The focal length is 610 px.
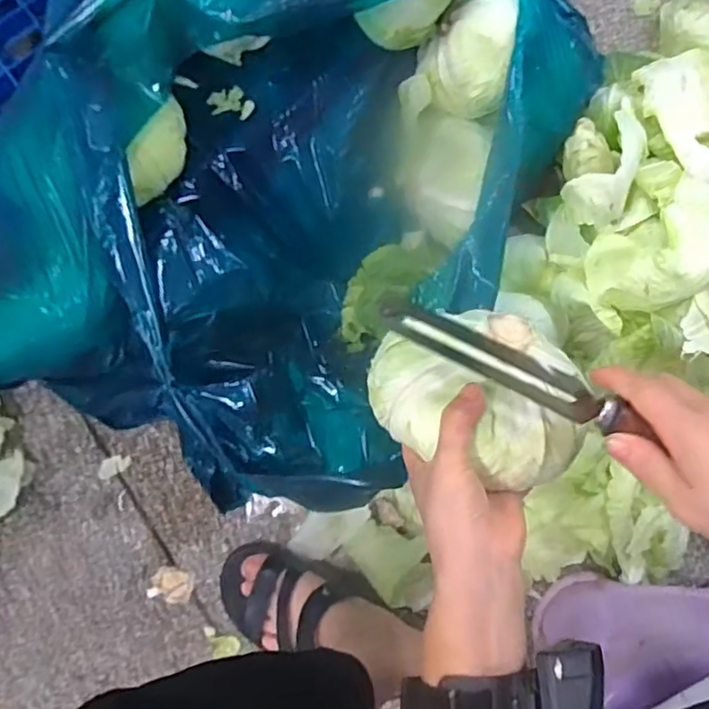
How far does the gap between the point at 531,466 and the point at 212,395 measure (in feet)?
0.857

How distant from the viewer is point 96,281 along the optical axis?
0.530m

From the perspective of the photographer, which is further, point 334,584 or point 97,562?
point 97,562

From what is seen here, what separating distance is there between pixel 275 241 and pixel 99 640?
47.7 centimetres

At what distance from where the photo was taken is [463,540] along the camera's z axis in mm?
341

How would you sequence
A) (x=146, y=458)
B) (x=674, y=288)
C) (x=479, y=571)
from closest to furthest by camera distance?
(x=479, y=571) → (x=674, y=288) → (x=146, y=458)

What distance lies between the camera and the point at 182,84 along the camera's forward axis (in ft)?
2.067

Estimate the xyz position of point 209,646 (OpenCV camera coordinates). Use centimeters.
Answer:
(-14.1, 31.2, 72.4)

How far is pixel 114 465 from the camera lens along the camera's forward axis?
30.87 inches

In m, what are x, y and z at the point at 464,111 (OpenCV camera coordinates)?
(0.110, -0.236, 0.578)

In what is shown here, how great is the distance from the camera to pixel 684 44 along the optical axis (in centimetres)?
66.1

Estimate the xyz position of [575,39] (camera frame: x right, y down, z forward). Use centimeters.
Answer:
(22.2, -31.7, 56.9)

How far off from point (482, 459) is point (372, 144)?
418mm

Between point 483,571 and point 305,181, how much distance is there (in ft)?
1.533

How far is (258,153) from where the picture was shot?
25.76 inches

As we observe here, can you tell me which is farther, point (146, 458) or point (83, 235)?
point (146, 458)

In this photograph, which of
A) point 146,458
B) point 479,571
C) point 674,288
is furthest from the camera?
point 146,458

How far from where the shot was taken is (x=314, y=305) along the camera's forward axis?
29.64 inches

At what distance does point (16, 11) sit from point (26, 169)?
0.282 meters

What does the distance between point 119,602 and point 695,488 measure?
66.3 cm

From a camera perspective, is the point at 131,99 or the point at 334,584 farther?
the point at 334,584

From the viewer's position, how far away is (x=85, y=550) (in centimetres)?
78.3

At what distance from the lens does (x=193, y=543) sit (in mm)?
748
